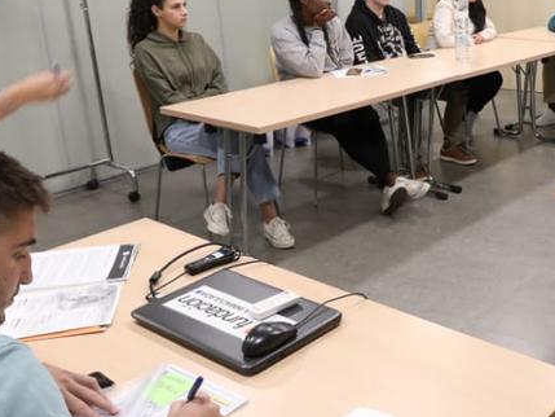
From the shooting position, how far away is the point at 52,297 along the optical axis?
1.77m

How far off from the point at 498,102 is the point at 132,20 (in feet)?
12.0

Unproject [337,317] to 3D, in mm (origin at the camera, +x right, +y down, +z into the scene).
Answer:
(123, 213, 1524)

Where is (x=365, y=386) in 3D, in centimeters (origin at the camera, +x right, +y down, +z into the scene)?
(16, 30, 133)

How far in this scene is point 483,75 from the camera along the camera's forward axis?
5.13 meters

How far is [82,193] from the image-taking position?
5.01m

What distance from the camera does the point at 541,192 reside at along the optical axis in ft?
14.1

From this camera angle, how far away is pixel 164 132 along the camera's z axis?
4029 mm

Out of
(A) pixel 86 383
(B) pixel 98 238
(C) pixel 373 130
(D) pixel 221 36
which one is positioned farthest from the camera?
(D) pixel 221 36

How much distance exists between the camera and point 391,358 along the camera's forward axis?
140cm

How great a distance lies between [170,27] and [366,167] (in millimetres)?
1271

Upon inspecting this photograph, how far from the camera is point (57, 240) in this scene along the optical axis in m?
4.25

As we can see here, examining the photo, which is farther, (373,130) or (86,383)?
(373,130)

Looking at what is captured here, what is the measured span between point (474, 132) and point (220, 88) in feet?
7.66

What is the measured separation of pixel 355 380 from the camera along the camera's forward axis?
1.35m

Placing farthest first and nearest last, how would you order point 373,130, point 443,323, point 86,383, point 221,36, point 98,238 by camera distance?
point 221,36 > point 373,130 > point 443,323 > point 98,238 > point 86,383

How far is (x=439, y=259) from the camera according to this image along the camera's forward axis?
3575 mm

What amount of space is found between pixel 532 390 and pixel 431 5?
6.25 metres

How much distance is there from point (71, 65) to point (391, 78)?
1.96m

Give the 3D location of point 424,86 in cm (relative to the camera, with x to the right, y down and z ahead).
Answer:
(75, -62, 380)

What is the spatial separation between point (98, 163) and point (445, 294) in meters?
2.54

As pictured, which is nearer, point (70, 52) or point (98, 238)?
point (98, 238)

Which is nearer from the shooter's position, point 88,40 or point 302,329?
point 302,329
